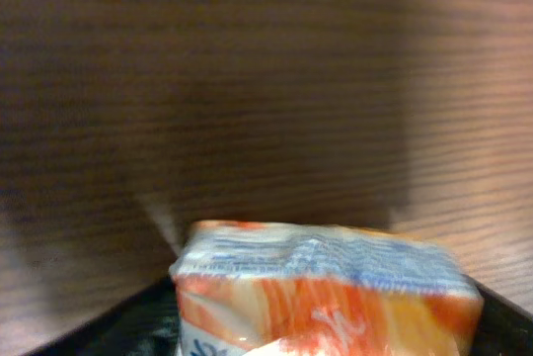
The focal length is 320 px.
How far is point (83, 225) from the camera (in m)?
0.082
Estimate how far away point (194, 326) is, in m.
0.067
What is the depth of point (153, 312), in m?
0.076
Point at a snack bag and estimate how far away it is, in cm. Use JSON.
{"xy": [292, 290], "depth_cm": 6.8}
